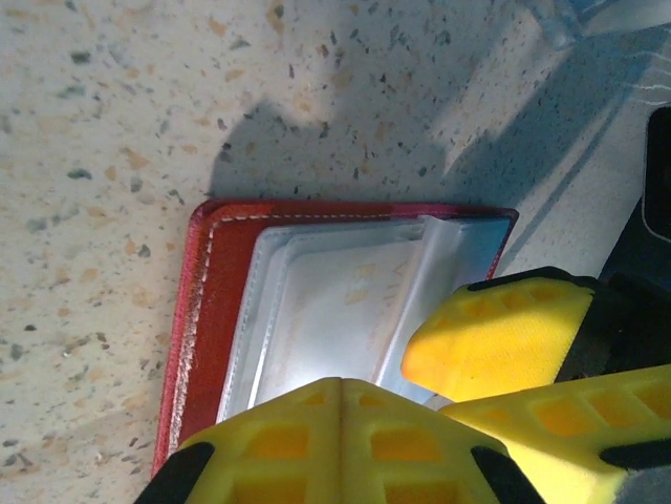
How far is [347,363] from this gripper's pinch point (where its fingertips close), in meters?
0.03

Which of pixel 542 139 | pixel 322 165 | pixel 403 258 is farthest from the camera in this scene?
pixel 542 139

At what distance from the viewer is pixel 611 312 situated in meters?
0.13

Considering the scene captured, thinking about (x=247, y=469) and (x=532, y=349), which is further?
(x=532, y=349)

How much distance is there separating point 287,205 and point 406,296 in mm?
65

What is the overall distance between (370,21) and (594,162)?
252 mm

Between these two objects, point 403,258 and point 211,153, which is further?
point 403,258

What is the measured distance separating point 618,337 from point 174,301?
143mm

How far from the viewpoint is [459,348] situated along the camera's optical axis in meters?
0.13

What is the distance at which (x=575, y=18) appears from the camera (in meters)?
0.14

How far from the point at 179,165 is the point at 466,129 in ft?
0.32

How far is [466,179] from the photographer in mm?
148

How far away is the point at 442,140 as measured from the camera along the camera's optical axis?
0.413 ft

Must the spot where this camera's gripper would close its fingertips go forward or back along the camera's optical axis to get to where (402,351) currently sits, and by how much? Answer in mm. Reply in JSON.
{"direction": "forward", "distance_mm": 55}

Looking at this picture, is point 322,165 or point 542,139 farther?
point 542,139

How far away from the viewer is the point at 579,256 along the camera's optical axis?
388 mm

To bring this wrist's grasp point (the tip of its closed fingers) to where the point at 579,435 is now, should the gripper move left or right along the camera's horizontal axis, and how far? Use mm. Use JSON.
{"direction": "right", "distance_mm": 52}

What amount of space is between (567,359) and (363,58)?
117 mm

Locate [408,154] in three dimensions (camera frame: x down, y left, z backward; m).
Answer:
(-0.027, -0.021, -0.116)

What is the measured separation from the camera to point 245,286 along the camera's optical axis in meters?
0.08

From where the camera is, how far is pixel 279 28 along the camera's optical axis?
0.235ft

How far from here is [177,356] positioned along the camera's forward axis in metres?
0.08

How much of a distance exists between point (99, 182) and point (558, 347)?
0.453 feet

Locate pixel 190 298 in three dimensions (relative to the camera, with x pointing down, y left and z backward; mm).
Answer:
(9, 27, -76)

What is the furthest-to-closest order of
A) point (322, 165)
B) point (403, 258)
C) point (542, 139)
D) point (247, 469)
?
point (542, 139), point (403, 258), point (322, 165), point (247, 469)

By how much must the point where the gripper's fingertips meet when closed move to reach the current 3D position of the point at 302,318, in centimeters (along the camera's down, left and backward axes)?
(-1.8, 0.9, -0.6)

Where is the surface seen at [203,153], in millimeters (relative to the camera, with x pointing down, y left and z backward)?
(-17, 23, -72)
